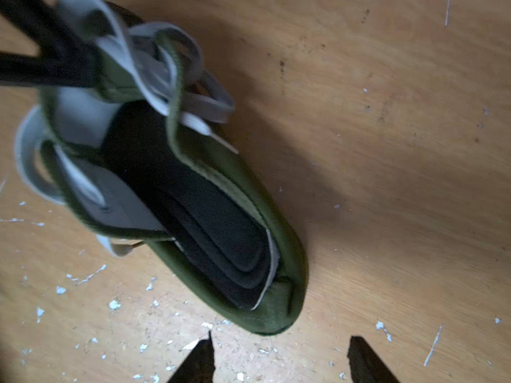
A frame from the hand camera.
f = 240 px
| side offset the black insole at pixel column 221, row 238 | Left by 0.041 meters |
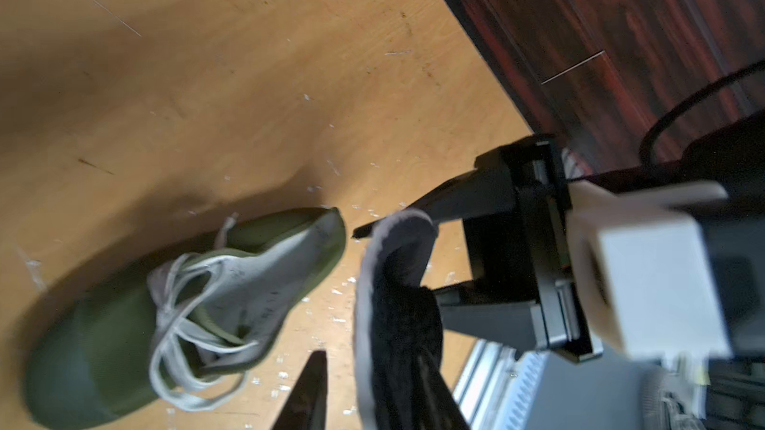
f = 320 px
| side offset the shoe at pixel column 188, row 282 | Left by 0.126 meters |
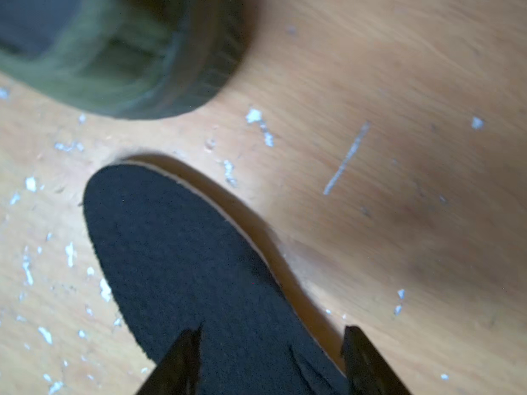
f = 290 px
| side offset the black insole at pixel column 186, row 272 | Left by 0.036 meters |
